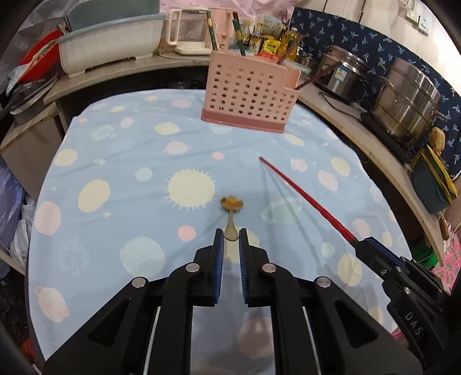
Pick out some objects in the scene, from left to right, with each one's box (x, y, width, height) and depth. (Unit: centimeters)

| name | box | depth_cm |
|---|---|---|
| pink plastic basket | [201, 51, 99, 81] | 29.4 |
| small metal spoon | [224, 210, 15, 31] | 19.6 |
| yellow food packet | [262, 39, 19, 15] | 77.6 |
| stainless steel cooker | [317, 46, 51, 56] | 58.2 |

